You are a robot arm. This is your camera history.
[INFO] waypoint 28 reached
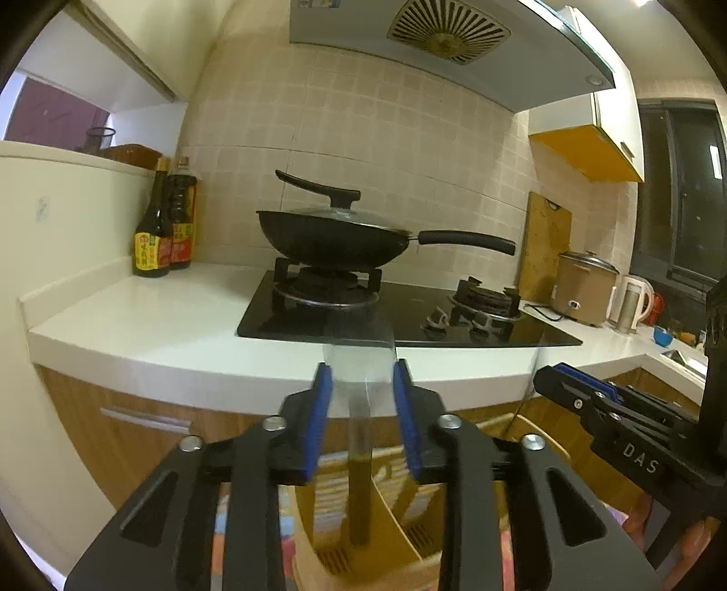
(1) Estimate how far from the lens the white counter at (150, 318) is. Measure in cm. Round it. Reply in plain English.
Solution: The white counter at (150, 318) lies at roughly 32 centimetres from the camera.
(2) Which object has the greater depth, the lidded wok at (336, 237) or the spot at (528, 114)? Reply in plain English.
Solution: In this photo, of the lidded wok at (336, 237) and the spot at (528, 114), the more distant one is the spot at (528, 114).
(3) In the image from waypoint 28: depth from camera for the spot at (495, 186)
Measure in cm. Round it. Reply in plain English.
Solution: The distance from the camera to the spot at (495, 186) comes out to 90 centimetres.
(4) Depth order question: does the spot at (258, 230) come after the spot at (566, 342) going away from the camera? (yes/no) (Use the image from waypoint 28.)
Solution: yes
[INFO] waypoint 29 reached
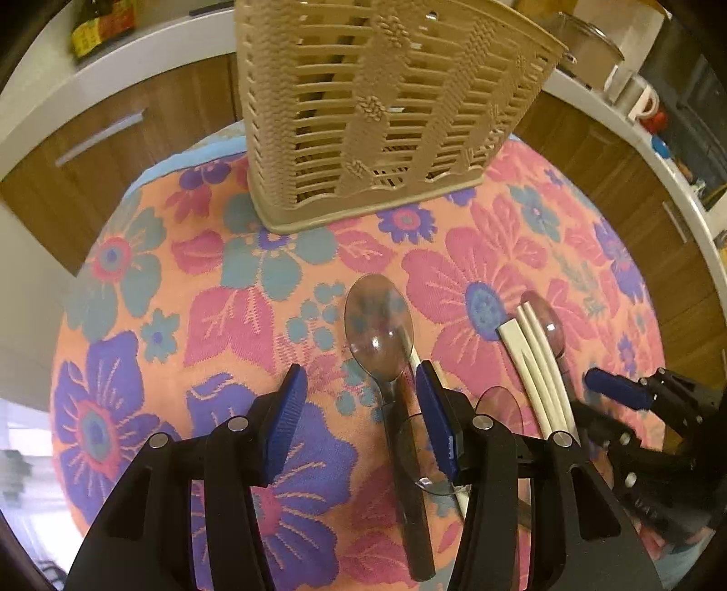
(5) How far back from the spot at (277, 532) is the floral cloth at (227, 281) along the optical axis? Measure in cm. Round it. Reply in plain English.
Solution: Behind the spot at (277, 532), at a greater camera distance, sits the floral cloth at (227, 281), by 4 centimetres.
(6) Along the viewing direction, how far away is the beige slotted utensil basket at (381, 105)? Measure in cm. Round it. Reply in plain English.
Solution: The distance between the lens and the beige slotted utensil basket at (381, 105) is 10 centimetres.
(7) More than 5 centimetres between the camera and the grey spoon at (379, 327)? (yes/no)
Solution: yes
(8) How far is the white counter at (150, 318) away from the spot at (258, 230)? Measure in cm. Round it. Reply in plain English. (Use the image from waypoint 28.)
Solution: As the crow flies, the white counter at (150, 318) to the spot at (258, 230) is 50 centimetres.
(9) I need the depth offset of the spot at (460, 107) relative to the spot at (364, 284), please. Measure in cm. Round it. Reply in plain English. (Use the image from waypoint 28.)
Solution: The camera's distance to the spot at (460, 107) is greater than its distance to the spot at (364, 284) by 15 centimetres.
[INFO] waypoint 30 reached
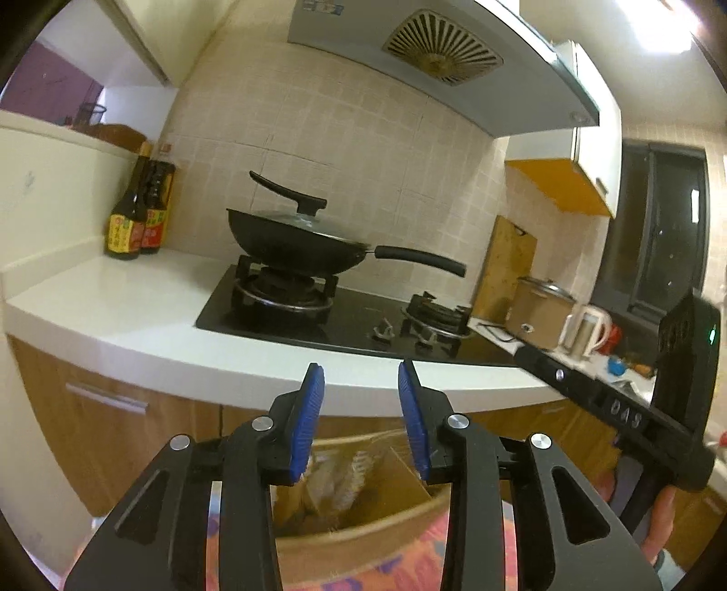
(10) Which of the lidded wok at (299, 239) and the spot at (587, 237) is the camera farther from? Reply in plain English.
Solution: Of the lidded wok at (299, 239) and the spot at (587, 237), the one with the larger depth is the spot at (587, 237).
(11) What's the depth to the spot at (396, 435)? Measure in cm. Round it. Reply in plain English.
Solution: The estimated depth of the spot at (396, 435) from the camera is 21 centimetres.
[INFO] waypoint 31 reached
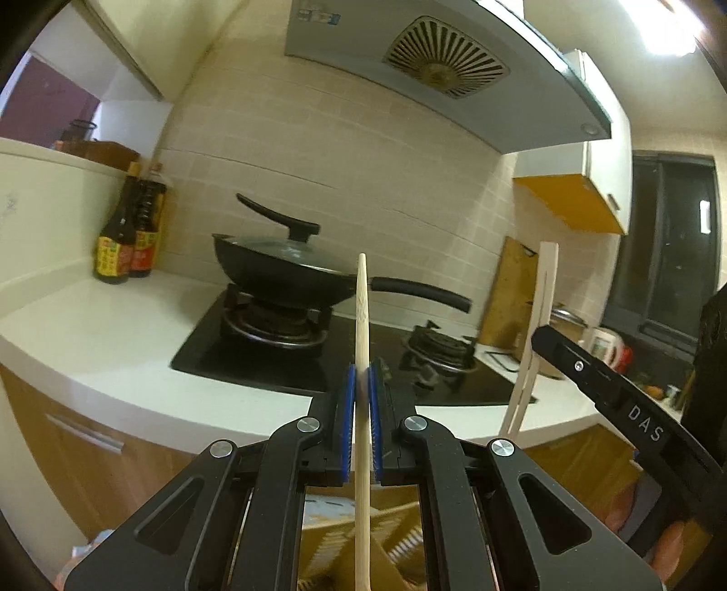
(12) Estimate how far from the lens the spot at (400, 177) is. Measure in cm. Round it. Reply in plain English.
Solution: The scene depth at the spot at (400, 177) is 83 centimetres.
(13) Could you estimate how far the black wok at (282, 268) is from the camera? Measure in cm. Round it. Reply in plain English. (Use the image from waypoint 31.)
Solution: The black wok at (282, 268) has a depth from the camera of 40 centimetres.
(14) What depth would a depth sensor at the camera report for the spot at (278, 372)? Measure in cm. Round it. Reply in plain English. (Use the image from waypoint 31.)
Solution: The spot at (278, 372) is at a depth of 38 centimetres.
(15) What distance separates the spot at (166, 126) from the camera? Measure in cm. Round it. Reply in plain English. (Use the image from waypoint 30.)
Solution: The distance from the camera to the spot at (166, 126) is 57 centimetres.
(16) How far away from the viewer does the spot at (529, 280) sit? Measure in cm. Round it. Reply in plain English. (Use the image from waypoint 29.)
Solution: The distance from the camera to the spot at (529, 280) comes out to 18 centimetres.
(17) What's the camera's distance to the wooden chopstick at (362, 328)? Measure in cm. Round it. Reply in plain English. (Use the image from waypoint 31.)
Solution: In camera coordinates, the wooden chopstick at (362, 328) has a depth of 14 centimetres.
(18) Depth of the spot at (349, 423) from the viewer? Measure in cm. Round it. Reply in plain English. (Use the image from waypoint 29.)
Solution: The photo places the spot at (349, 423) at a depth of 12 centimetres.
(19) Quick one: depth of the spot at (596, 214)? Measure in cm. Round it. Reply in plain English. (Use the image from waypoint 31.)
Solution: The depth of the spot at (596, 214) is 84 centimetres.
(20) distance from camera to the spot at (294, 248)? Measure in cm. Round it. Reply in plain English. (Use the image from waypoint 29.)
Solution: The depth of the spot at (294, 248) is 15 centimetres.
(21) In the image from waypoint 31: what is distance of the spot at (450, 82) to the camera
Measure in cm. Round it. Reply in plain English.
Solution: Seen from the camera, the spot at (450, 82) lies at a depth of 57 centimetres.
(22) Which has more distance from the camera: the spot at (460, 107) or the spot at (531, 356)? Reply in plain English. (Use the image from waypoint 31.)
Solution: As for the spot at (531, 356) and the spot at (460, 107), the farther away is the spot at (460, 107).
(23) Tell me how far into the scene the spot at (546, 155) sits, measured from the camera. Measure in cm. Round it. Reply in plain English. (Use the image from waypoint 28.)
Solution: The scene depth at the spot at (546, 155) is 91 centimetres.
